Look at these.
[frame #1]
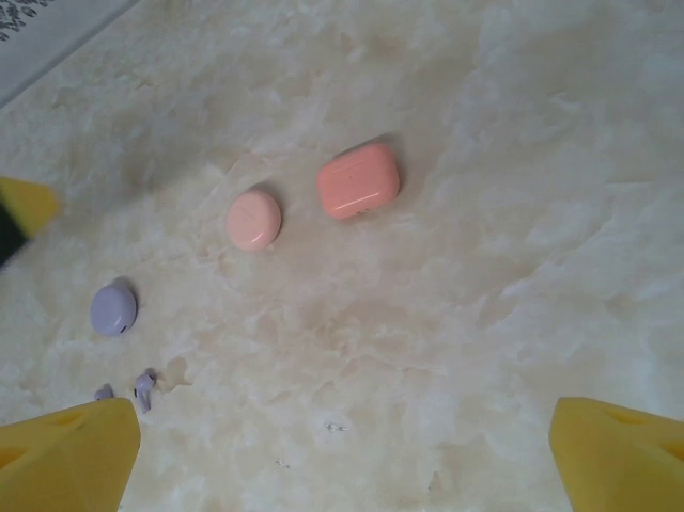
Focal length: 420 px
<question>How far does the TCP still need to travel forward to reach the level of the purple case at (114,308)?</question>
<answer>26.1cm.</answer>
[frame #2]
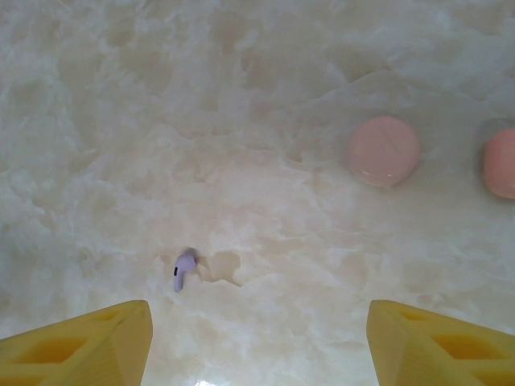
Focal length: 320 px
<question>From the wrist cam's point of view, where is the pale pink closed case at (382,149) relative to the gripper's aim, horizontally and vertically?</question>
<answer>Right by 8.5cm, up by 0.7cm.</answer>
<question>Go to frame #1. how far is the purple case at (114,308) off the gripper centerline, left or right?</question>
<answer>Left by 21.1cm.</answer>
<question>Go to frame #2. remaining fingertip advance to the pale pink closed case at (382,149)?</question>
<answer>13.9cm.</answer>
